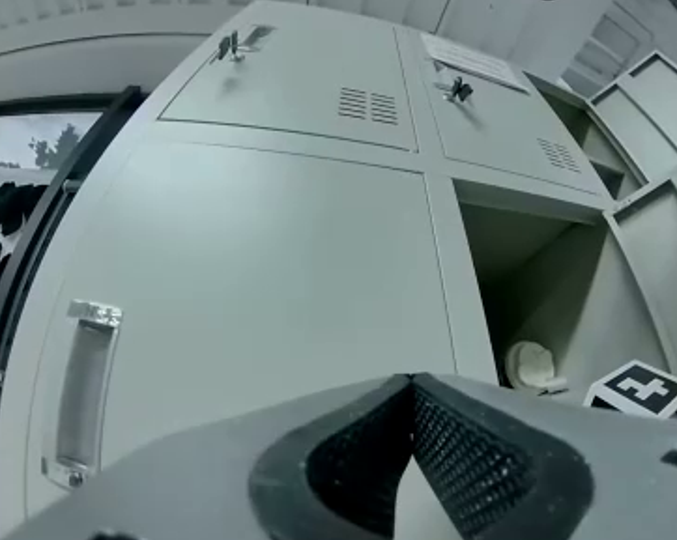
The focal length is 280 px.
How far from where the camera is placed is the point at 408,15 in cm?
116.8

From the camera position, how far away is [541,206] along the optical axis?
0.268m

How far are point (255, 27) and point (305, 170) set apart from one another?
0.349 metres

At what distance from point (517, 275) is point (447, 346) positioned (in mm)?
412

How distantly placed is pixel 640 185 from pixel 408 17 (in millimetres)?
1504

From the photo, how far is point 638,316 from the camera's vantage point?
0.225 meters

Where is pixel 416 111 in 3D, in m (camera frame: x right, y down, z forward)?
(0.087, -0.192, 0.297)

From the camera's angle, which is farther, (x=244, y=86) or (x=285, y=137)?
(x=244, y=86)

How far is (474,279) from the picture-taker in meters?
0.197

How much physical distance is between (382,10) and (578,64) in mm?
3938

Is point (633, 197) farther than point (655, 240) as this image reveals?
Yes

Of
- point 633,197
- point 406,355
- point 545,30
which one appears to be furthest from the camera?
point 545,30

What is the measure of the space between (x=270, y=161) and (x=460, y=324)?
0.645 feet

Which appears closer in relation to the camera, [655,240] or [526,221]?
[655,240]

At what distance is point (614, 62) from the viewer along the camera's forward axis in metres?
2.332

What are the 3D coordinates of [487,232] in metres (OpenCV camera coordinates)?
(0.214, -0.052, 0.368)

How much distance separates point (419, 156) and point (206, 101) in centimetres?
22.7

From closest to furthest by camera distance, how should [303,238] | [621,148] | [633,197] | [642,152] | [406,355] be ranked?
[406,355]
[303,238]
[633,197]
[642,152]
[621,148]

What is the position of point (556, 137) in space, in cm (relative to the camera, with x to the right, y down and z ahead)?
(34.7, -21.4, 33.7)

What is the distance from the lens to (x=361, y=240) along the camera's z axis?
203 mm

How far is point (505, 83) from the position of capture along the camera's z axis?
39.4cm

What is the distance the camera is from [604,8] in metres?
0.649

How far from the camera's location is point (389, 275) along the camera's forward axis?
0.630ft
